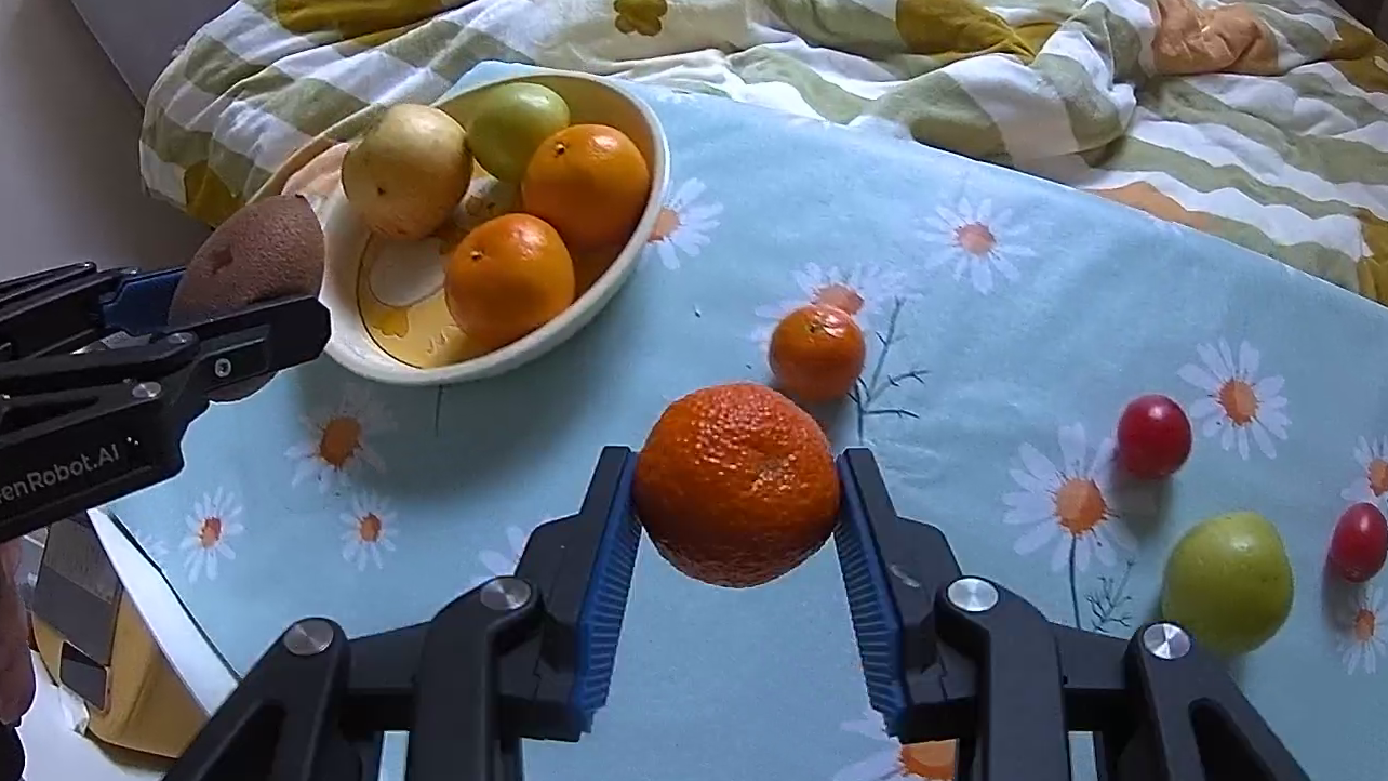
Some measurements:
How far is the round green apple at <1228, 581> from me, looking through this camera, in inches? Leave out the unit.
6.0
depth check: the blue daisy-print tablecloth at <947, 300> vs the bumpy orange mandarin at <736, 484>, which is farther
blue daisy-print tablecloth
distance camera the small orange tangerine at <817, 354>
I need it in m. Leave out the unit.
0.241
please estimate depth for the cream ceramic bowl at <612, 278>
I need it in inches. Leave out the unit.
10.4
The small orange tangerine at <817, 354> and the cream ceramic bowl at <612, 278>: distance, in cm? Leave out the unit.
8.7
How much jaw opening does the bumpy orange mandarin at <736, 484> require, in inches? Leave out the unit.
1.3
